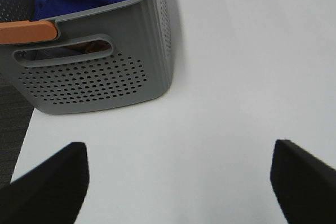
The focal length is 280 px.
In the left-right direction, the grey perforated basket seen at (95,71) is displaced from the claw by 11.0 centimetres left.
